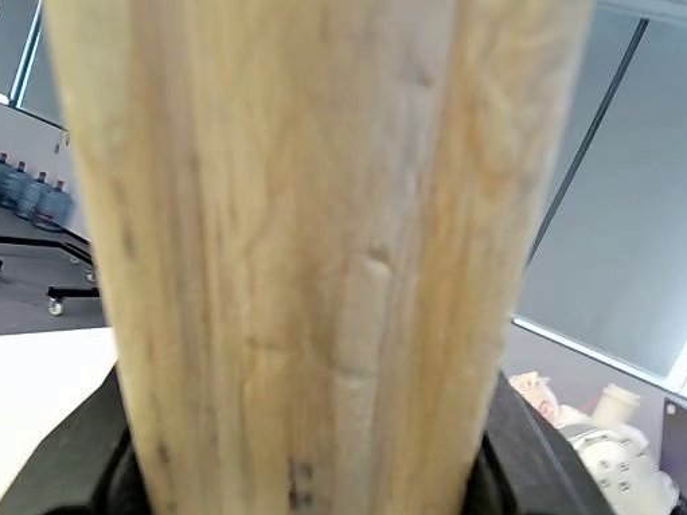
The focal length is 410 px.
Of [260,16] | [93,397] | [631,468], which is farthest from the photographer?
[631,468]

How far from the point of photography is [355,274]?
0.157 ft

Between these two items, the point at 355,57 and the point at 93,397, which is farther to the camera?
the point at 93,397

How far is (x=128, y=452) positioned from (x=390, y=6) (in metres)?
0.064

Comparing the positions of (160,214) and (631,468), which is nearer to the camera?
(160,214)

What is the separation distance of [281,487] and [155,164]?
0.045 meters

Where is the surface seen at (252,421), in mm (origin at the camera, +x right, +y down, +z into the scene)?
(-12, 22, 52)

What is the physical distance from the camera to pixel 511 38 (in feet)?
0.145

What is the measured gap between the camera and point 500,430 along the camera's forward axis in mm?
61

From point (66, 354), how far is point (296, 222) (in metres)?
0.578

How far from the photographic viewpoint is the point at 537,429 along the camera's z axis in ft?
0.204

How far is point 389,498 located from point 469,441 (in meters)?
0.014

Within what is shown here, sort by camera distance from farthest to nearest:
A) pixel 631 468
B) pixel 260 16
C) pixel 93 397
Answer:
pixel 631 468 → pixel 93 397 → pixel 260 16

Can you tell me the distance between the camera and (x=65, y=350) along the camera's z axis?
497 millimetres

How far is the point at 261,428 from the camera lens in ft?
0.170

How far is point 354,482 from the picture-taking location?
0.055 m

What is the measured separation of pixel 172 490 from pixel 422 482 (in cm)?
3.6

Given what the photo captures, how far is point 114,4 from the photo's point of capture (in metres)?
0.039

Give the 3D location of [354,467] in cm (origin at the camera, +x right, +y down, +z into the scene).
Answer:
(0.1, 2.9, 5.4)

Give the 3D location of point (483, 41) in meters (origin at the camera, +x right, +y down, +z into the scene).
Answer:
(0.014, -0.022, 0.044)

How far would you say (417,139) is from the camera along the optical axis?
1.80 inches

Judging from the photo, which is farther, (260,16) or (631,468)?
(631,468)
